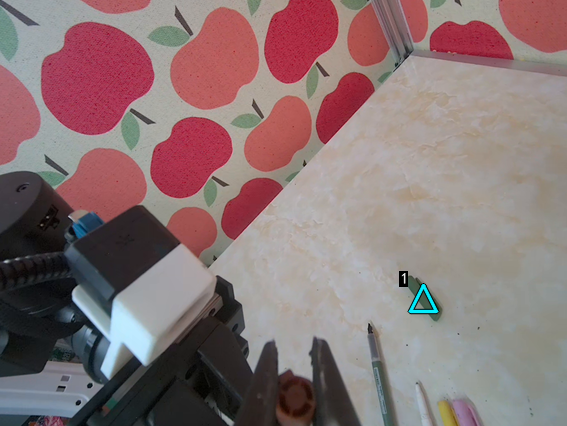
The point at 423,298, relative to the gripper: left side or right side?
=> Right.
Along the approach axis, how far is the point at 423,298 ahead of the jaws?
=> 7.7 inches.
